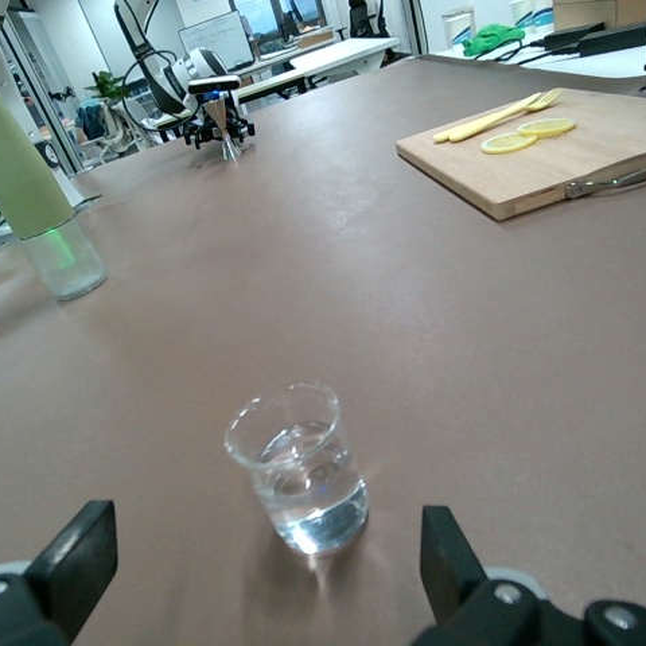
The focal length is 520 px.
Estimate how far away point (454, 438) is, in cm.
25.2
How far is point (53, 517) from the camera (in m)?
0.292
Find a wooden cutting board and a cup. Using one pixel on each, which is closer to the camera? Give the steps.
Wooden cutting board: pixel (622, 135), depth ~ 48.3 cm
Cup: pixel (287, 436), depth ~ 23.7 cm
Depths: 23.7 < 48.3
Closer to the camera: cup
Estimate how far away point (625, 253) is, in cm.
34.5
